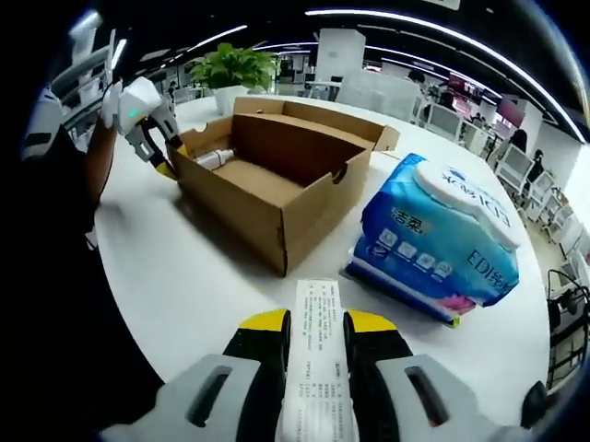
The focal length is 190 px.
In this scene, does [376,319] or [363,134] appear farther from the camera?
[363,134]

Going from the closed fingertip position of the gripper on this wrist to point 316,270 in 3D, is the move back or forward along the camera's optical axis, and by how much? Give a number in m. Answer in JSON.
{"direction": "forward", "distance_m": 0.074}

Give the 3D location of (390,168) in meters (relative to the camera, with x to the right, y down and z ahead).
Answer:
(0.177, -0.124, 0.383)

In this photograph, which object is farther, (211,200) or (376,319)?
(211,200)

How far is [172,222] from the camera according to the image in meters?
0.235

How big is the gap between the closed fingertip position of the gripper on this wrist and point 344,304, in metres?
0.057

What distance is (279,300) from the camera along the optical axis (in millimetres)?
175

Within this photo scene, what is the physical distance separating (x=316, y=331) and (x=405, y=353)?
0.163 feet

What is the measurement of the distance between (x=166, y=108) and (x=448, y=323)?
475 mm

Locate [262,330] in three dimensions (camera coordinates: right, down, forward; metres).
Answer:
(-0.022, 0.050, 0.081)

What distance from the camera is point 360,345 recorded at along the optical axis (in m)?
0.072

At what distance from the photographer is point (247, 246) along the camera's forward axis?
8.32 inches

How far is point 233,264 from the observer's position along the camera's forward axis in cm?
19.9

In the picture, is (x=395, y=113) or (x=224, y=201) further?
(x=395, y=113)

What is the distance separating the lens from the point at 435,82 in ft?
9.557

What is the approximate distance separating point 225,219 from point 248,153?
20.1 centimetres

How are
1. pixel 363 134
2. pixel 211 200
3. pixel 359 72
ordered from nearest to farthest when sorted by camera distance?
1. pixel 211 200
2. pixel 363 134
3. pixel 359 72

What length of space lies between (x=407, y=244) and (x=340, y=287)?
0.283 feet

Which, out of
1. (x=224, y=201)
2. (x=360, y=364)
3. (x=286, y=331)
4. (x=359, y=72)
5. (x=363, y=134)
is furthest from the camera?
(x=359, y=72)

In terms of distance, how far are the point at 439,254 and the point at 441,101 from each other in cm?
330.2

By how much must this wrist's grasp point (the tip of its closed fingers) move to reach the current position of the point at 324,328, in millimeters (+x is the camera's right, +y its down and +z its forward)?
(-3, 2, -32)

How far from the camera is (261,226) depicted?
15.9 cm

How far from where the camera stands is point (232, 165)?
0.347m

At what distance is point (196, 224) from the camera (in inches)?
9.33

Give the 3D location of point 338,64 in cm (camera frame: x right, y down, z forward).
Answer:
(80.3, -430.2, 384.1)

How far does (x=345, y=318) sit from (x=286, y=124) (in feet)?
0.919

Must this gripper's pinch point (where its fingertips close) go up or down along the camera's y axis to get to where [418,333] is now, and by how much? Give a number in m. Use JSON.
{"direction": "down", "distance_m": 0.055}
